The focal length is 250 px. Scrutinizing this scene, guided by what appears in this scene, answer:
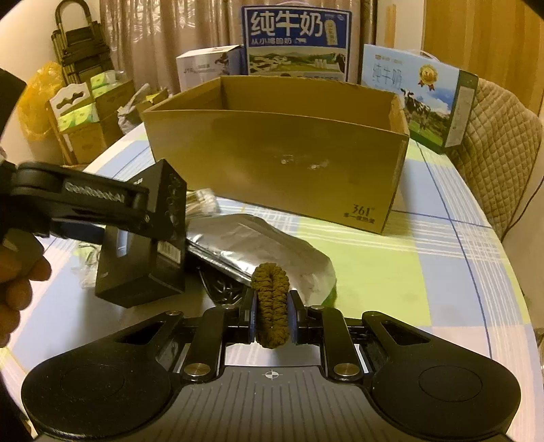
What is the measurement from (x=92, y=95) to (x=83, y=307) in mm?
1543

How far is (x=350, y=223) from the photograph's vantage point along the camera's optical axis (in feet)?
0.962

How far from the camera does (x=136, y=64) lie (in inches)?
52.14

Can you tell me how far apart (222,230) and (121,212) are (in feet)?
0.362

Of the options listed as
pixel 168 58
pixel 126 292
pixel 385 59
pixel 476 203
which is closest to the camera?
pixel 126 292

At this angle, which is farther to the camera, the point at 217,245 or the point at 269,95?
the point at 269,95

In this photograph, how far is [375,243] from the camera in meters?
0.278

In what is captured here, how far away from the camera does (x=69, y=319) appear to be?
20.3cm

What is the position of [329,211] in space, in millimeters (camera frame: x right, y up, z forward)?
(67, 27, 294)

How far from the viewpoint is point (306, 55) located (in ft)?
1.381

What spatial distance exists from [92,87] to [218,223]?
1553 millimetres

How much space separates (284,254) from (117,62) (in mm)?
2116

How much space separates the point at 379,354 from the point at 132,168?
1.663ft

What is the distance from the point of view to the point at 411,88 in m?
0.432

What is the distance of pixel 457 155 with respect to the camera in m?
0.556

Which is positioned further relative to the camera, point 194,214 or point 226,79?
point 226,79

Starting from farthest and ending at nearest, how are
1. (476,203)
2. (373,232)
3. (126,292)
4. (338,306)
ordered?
(476,203) > (373,232) > (338,306) > (126,292)

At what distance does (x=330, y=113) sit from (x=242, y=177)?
0.220 m

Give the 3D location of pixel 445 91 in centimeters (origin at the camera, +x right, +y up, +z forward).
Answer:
(34.8, 28.8, 36.1)

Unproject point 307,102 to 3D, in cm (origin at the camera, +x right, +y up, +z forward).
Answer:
(6.2, 23.4, 40.4)

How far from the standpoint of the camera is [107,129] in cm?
98.0

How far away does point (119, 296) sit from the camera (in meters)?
0.187
